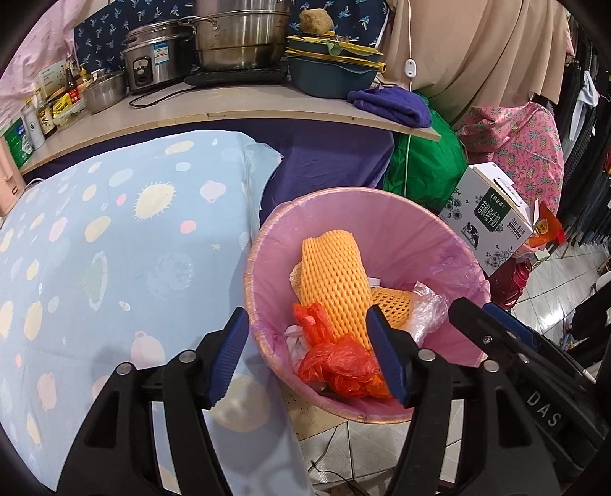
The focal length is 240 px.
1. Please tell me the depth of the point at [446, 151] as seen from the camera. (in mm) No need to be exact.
569 mm
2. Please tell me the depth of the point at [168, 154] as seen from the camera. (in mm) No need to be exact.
320 mm
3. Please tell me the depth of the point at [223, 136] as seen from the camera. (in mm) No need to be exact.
369 mm
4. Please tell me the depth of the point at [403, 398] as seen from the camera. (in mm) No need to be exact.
61 mm
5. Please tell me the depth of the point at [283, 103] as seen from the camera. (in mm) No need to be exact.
415 mm
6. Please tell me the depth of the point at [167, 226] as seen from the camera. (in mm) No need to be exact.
236 mm
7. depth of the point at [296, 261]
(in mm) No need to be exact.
269 mm
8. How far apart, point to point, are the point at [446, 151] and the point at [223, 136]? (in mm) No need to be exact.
606 mm
